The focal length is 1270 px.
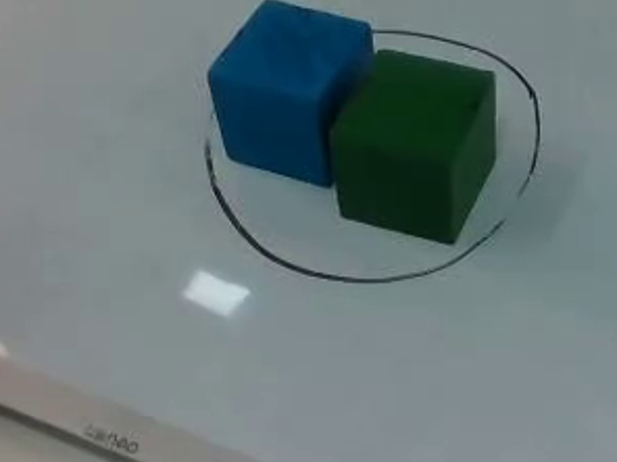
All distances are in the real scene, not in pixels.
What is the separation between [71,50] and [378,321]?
0.224 meters

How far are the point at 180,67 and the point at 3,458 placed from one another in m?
0.209

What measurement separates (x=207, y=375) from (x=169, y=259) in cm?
6.2

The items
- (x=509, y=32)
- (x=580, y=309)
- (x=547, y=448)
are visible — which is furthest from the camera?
(x=509, y=32)

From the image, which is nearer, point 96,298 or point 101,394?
point 101,394

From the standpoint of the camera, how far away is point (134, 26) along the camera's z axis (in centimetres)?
61.5

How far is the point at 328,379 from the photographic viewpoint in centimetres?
46.1

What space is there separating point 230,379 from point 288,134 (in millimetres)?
102

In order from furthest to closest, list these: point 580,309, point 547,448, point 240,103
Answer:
point 240,103, point 580,309, point 547,448

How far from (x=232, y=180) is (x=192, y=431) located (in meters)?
0.124

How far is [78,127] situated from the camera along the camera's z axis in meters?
0.571

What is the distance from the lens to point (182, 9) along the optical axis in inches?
24.43

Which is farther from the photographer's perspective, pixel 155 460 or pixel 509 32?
pixel 509 32

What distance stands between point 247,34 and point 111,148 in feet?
0.284

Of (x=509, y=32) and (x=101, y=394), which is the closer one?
(x=101, y=394)

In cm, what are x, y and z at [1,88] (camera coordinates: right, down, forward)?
(-13.9, -6.5, 59.6)

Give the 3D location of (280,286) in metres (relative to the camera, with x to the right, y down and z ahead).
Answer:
(-0.011, 0.022, 0.495)

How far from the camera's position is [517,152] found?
52.7 cm

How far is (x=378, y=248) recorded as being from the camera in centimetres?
50.1

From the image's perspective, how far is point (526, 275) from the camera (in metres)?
0.482

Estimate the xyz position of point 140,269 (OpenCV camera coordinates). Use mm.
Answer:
(-66, 15, 510)

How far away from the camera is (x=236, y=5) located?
24.28 inches

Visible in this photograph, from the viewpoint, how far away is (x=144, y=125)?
56.7 centimetres
